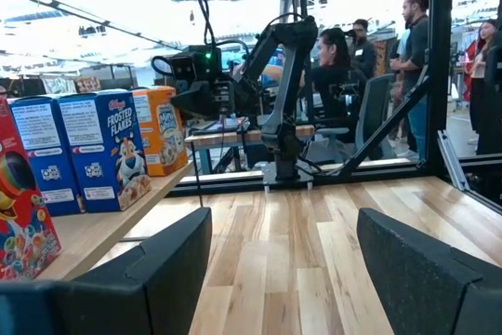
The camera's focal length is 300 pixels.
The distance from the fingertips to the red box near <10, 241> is 19 cm.
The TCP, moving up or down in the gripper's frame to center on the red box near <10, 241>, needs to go 5 cm down.
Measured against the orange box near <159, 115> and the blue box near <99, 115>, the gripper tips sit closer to the blue box.
